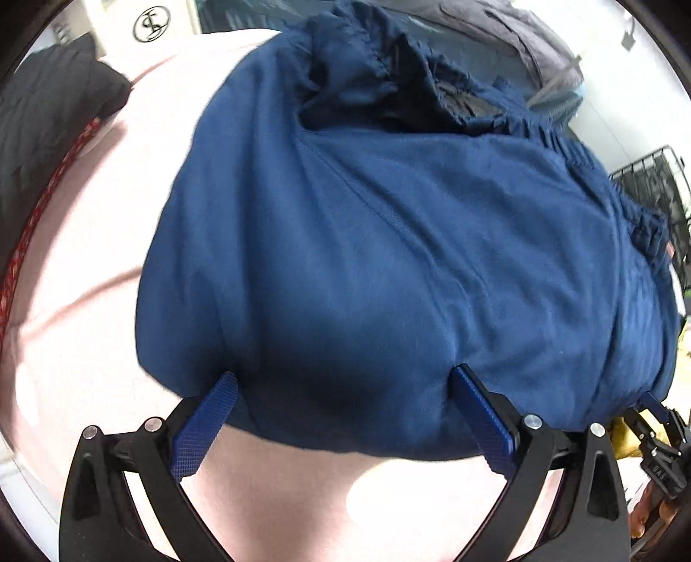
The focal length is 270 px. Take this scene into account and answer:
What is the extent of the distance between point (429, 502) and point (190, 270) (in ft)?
0.81

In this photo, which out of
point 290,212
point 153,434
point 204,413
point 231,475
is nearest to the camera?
point 153,434

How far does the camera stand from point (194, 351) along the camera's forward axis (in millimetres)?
102

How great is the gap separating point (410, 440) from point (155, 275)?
0.14 m

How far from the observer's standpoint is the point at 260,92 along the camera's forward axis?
9.8 centimetres

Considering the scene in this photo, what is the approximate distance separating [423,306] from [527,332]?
0.06 meters

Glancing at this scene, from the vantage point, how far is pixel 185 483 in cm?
13.9

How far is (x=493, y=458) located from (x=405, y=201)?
0.11 meters

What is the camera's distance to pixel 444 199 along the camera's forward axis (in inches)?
4.51

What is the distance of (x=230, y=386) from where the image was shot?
10.0cm

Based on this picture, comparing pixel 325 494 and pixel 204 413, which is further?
pixel 325 494

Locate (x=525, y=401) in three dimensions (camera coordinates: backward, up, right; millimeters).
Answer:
(-110, -60, 97)

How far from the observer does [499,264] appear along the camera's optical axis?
11.4 cm

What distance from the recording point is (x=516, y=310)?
112 mm

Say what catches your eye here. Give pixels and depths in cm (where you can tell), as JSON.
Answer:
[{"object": "navy blue garment", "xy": [388, 259], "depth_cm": 10.3}, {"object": "white appliance", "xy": [151, 21]}, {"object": "black knit garment", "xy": [43, 129]}]

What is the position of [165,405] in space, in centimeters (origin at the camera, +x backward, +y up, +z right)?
(-14.8, -8.5, -13.1)

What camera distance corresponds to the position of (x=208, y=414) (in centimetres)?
8.0
